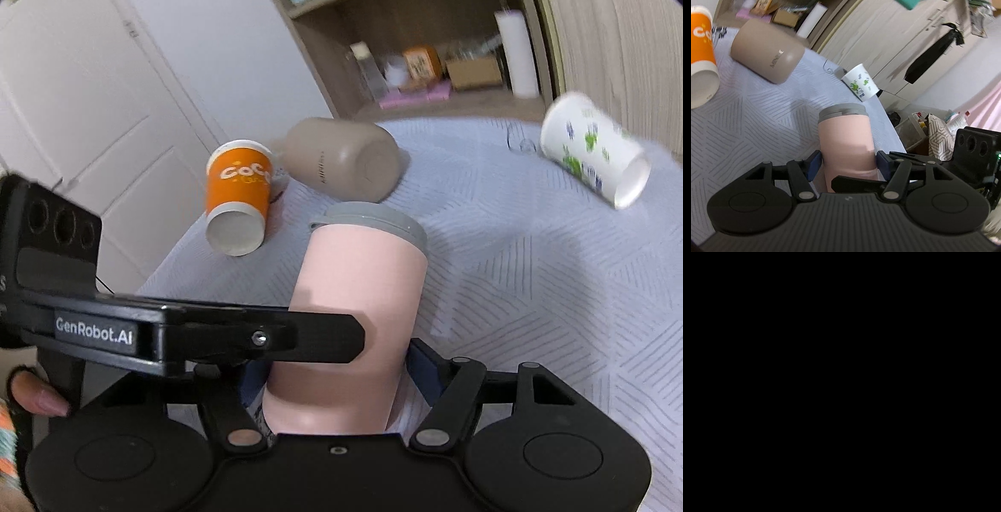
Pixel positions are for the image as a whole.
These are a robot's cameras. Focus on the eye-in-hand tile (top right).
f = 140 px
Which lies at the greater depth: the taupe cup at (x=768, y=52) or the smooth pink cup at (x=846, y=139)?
the taupe cup
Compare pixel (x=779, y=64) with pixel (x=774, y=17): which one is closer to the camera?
pixel (x=779, y=64)
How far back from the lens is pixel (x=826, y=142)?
approximately 140 mm
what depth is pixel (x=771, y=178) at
approximately 72 mm
